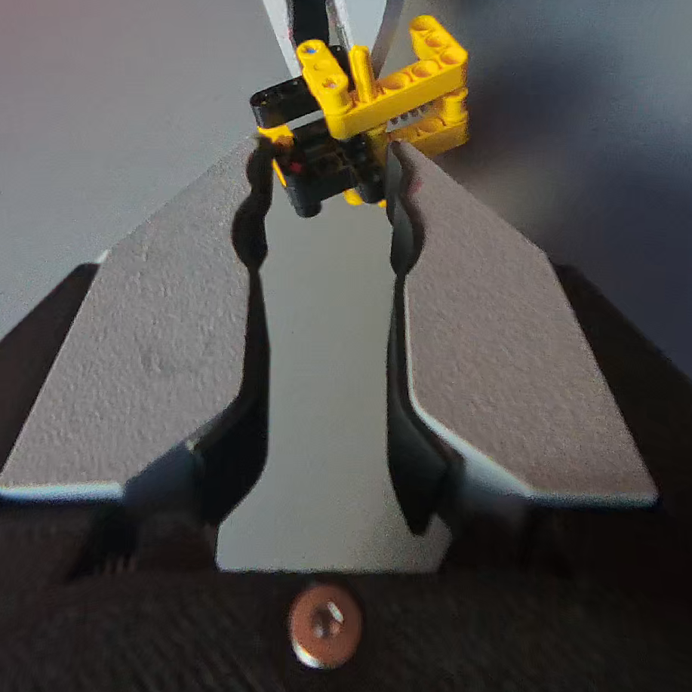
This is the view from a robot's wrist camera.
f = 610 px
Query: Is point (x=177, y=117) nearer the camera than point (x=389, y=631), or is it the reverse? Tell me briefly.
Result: Point (x=389, y=631), by the look of it.
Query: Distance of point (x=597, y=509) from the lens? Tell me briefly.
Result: I'd say 0.069 m.
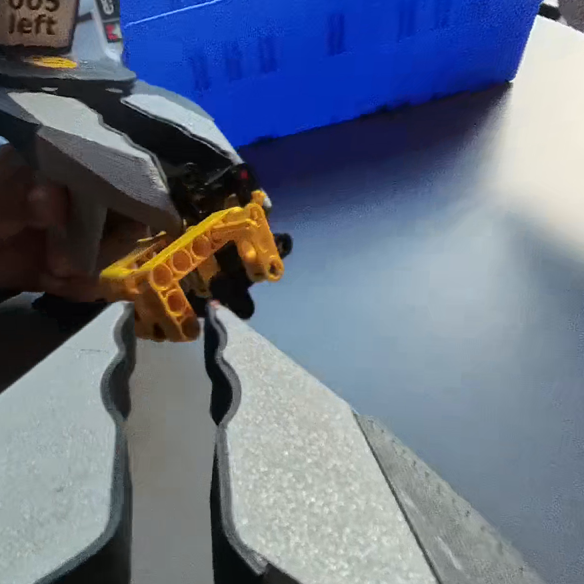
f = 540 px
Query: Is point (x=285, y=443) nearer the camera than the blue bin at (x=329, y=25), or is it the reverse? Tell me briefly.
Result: Point (x=285, y=443), by the look of it.
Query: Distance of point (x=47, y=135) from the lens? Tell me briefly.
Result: I'd say 0.175 m.
